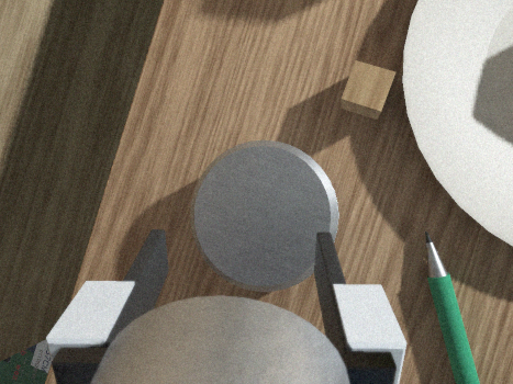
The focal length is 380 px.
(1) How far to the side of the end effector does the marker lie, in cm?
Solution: Right: 11.2 centimetres.
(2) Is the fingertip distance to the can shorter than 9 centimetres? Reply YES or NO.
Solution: YES.
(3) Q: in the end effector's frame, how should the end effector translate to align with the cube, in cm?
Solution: Right: 6.8 centimetres / up: 5.8 centimetres.
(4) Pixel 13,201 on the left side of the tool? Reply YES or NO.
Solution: YES.
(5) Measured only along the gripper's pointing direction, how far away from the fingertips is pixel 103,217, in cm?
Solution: Around 9.4 centimetres.
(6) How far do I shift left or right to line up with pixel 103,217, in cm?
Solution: Left: 10.3 centimetres.
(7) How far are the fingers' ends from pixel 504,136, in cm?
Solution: Around 16.5 centimetres.
